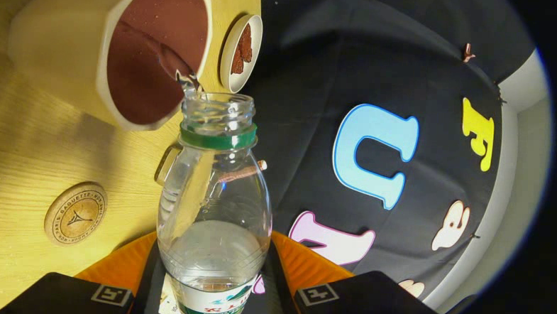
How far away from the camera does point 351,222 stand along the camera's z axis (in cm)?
66.1

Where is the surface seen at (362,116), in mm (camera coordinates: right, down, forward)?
(272, -135, 694)

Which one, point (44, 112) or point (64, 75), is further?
point (44, 112)

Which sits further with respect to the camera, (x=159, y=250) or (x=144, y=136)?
(x=144, y=136)

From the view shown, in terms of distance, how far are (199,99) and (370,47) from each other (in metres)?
0.873

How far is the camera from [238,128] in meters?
0.089

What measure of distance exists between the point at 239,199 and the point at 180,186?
2.6cm

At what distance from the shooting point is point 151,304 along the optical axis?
0.068 metres

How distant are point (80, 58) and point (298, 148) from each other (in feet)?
2.063

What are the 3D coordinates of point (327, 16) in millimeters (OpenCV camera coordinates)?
(227, -584, 718)

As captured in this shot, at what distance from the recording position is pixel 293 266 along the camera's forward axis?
0.343 feet

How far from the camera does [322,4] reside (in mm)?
701

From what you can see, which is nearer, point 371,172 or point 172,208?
point 172,208

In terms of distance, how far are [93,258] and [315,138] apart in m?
0.620

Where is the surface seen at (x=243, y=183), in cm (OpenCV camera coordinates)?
(-1.4, 1.3, 9.6)

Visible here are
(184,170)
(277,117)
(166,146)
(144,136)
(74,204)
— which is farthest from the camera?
(277,117)

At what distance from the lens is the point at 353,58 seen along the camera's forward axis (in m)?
0.722

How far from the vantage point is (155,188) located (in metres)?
0.358

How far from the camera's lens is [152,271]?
0.282 ft

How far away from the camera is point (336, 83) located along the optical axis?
0.702 meters

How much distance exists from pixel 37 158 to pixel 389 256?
0.900 metres

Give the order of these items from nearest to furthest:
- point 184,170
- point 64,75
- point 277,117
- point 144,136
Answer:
point 64,75 < point 184,170 < point 144,136 < point 277,117

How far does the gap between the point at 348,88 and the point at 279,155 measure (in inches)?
13.18
